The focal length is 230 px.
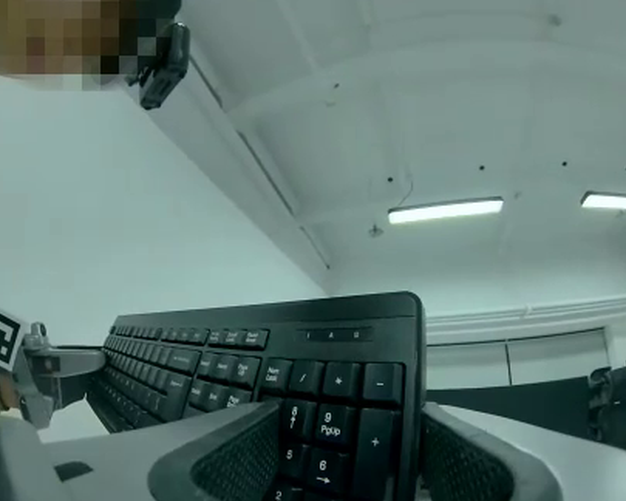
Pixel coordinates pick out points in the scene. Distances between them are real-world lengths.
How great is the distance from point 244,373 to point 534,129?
2.893m

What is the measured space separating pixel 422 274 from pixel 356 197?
142.2cm

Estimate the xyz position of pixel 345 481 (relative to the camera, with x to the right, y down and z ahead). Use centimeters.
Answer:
(1.0, 9.7, 6.9)

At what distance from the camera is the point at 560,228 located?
2204mm

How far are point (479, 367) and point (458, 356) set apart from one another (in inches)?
13.20

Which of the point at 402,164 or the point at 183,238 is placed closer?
the point at 183,238

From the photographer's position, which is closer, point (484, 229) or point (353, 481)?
point (353, 481)

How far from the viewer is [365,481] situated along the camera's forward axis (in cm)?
6.7

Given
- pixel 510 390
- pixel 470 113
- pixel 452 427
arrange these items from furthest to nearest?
pixel 470 113 > pixel 510 390 > pixel 452 427

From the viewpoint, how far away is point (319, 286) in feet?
10.200

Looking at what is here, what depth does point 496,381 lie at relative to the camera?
84.91 inches

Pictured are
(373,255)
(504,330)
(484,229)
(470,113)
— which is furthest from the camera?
(373,255)

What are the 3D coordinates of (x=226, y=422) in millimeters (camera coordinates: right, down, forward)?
(-38, 69, 79)

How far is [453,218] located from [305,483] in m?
3.189

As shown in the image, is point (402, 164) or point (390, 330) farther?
point (402, 164)

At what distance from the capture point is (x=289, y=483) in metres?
0.078

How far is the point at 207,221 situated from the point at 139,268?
59.2 cm

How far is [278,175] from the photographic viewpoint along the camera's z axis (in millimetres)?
2660

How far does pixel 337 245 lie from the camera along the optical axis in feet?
11.653

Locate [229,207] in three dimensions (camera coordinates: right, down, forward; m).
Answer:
(-0.644, -0.335, 1.805)

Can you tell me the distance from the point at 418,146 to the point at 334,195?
1121 millimetres

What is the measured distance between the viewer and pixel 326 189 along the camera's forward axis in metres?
2.804

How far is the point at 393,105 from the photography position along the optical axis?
1.878 metres
